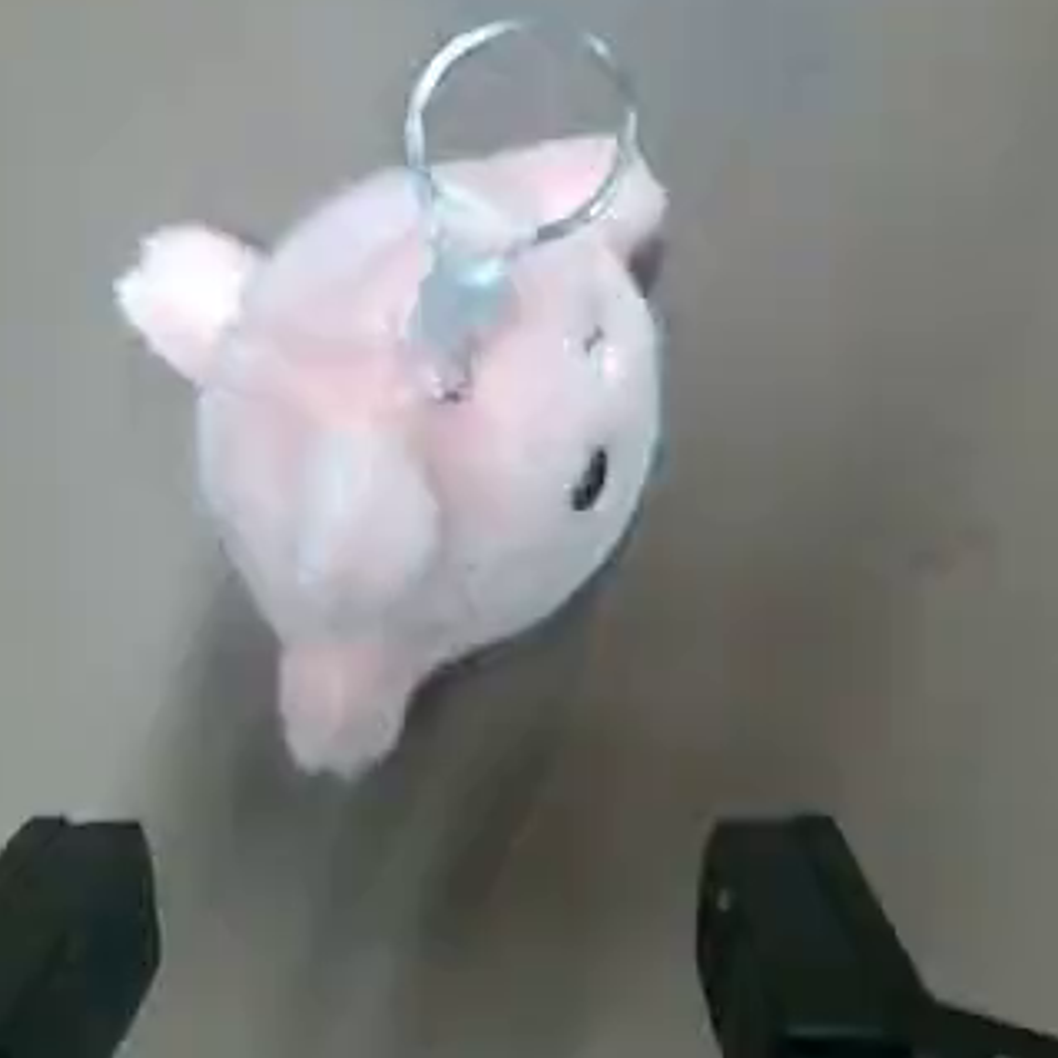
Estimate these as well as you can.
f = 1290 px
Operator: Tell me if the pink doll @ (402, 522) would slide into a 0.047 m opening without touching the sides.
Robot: no
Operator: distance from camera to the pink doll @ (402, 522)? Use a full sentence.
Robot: The pink doll @ (402, 522) appears at a camera distance of 6.7 in.
